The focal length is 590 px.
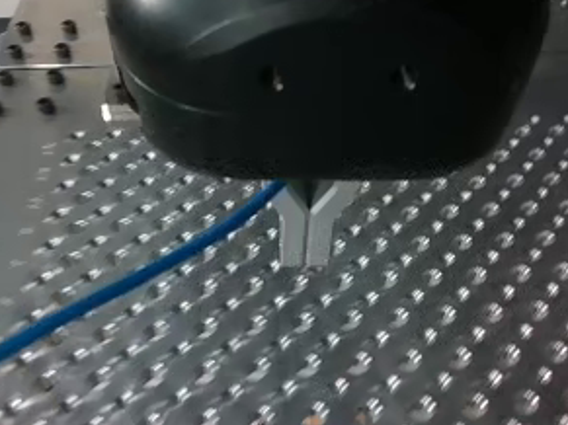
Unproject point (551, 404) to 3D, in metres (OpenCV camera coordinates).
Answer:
(0.099, 0.072, 0.224)

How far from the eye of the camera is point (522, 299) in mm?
259

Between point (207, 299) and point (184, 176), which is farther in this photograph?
point (184, 176)

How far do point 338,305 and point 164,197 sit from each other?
104 millimetres

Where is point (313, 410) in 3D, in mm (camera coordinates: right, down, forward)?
(11, 73, 217)

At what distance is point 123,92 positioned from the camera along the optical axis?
1.105 feet

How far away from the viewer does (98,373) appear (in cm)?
22.3

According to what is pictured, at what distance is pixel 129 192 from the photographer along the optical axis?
0.968ft

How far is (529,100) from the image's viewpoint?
36.4 cm

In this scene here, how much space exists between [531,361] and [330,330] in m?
0.08

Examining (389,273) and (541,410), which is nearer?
(541,410)

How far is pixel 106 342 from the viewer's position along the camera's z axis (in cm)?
23.3

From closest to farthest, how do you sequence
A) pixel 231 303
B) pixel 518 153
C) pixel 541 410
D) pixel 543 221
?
pixel 541 410
pixel 231 303
pixel 543 221
pixel 518 153

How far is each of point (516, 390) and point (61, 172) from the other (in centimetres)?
23.3

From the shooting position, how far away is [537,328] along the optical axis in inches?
9.76

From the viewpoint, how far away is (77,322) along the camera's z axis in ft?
0.79

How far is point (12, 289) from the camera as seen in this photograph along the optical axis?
0.25 metres

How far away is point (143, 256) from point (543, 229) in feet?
0.62

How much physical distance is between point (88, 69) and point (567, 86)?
297 millimetres

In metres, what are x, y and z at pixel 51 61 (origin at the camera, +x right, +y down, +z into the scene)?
(-0.147, -0.096, 0.373)

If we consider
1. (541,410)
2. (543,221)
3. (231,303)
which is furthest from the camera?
(543,221)

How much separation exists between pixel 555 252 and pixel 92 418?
212mm

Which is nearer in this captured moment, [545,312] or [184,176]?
[545,312]
